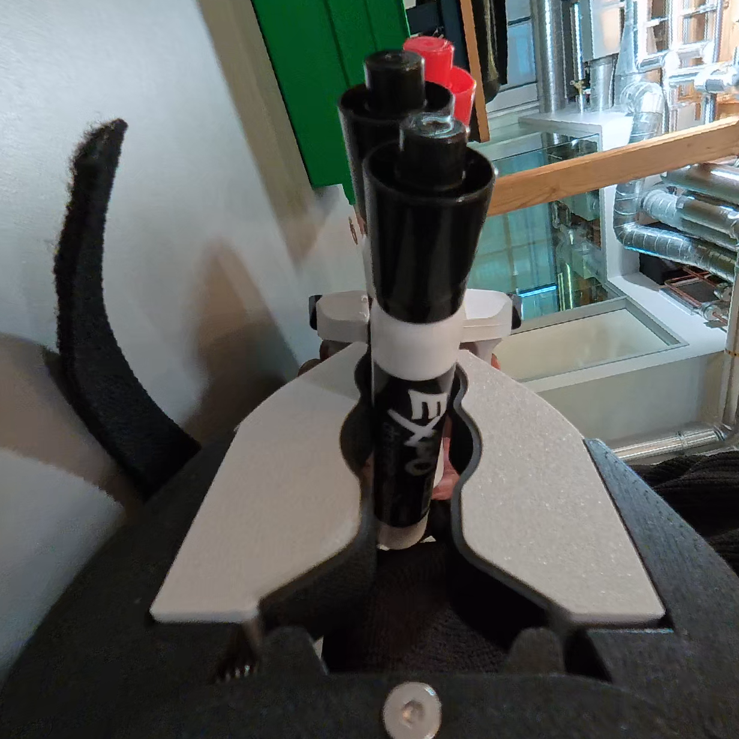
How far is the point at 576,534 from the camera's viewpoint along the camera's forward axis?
2.77 inches

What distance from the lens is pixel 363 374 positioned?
11.5cm

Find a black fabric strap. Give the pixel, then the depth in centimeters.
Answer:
(87,307), 11.1 centimeters

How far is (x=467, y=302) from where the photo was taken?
0.151m

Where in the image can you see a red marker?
[436,70]

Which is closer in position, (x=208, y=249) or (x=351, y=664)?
(x=208, y=249)

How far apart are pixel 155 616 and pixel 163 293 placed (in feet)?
0.353

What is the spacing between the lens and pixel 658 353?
3.025 meters

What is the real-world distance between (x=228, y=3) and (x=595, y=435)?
3437mm

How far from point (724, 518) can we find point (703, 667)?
1.157 ft

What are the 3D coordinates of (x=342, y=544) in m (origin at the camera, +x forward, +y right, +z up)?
(0.072, -0.003, -0.026)

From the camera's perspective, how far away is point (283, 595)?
0.217 feet

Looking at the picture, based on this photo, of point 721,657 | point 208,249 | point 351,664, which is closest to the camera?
point 721,657

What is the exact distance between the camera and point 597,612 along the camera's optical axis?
2.35 inches

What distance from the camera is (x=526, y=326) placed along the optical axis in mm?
4146

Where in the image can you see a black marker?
(423,245)

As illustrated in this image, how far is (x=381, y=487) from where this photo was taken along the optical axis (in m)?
0.125

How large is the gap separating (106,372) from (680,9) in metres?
4.936

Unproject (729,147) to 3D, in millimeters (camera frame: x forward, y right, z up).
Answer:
(2564, 2045, 1246)

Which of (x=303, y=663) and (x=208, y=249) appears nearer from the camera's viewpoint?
(x=303, y=663)
